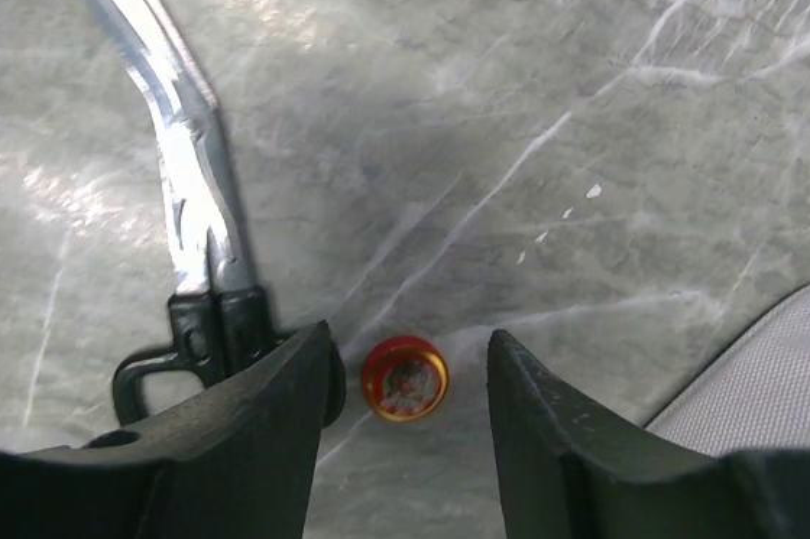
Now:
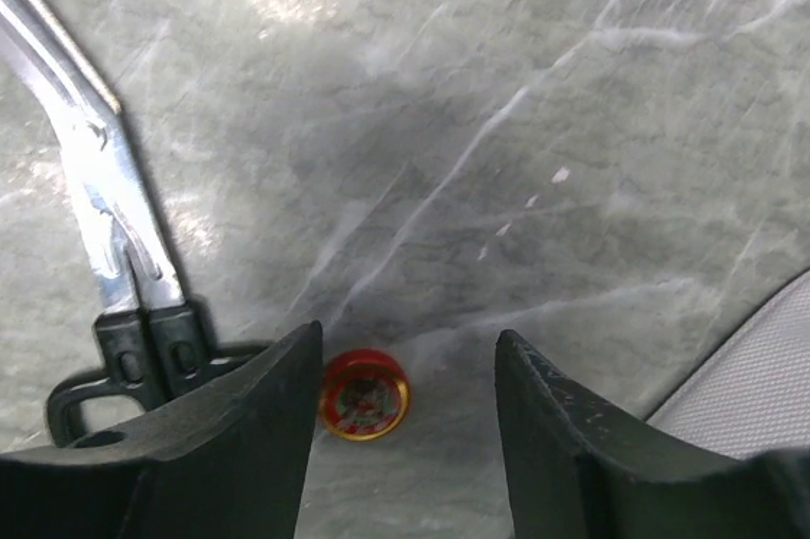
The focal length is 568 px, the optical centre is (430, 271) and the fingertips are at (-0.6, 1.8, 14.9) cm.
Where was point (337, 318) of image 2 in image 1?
[387, 310]
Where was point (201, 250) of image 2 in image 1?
[272, 240]
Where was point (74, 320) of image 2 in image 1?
[147, 297]
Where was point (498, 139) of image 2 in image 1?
[543, 156]
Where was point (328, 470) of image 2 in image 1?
[365, 453]
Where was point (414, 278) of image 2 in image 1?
[459, 276]
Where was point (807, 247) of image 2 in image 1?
[799, 269]
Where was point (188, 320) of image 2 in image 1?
[254, 303]
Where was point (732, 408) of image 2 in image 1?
[732, 408]
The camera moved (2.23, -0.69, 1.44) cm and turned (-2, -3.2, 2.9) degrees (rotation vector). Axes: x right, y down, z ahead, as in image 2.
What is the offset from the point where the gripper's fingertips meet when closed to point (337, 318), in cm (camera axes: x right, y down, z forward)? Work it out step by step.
Same point in image 1: (387, 310)
Lens distortion: small
Corrected for the turn = (387, 310) rotated by (2, 3.2, -2.9) degrees = (420, 291)
Parallax in x = 420 - 337 = 83 px
Pixels from centre = 420 - 430 = -10 px
Depth = (focal length * move right - pixels from centre * move ahead) / parallax = (568 * 2.23 - (-10) * 1.44) / 83 = (1266.64 - (-14.4)) / 83 = 1281.04 / 83 = 15.4 cm
Right of the camera = (x - centre x) * depth / focal length = (337 - 430) * 15.4 / 568 = -2.5 cm
Down from the camera = (y - centre y) * depth / focal length = (318 - 271) * 15.4 / 568 = 1.3 cm
From the fingertips = (right, down, depth) - fingertips = (-2.5, 1.3, 15.4) - (-0.6, 1.8, 14.9) = (-1.9, -0.5, 0.5) cm
Would closing now pinch that exact spot? maybe
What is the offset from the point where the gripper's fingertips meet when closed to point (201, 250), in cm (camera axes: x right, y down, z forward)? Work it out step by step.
Same point in image 1: (272, 240)
Lens distortion: small
Corrected for the turn = (272, 240) rotated by (2, 3.2, -2.9) degrees = (304, 228)
Parallax in x = 304 - 201 = 103 px
Pixels from centre = 304 - 430 = -126 px
Depth = (focal length * move right - pixels from centre * move ahead) / parallax = (568 * 2.23 - (-126) * 1.44) / 103 = (1266.64 - (-181.44)) / 103 = 1448.08 / 103 = 14.1 cm
Right of the camera = (x - centre x) * depth / focal length = (201 - 430) * 14.1 / 568 = -5.7 cm
Down from the camera = (y - centre y) * depth / focal length = (250 - 271) * 14.1 / 568 = -0.5 cm
From the fingertips = (right, down, depth) - fingertips = (-5.7, -0.5, 14.1) - (-0.6, 1.8, 14.9) = (-5.1, -2.3, -0.8) cm
Would closing now pinch that exact spot? no
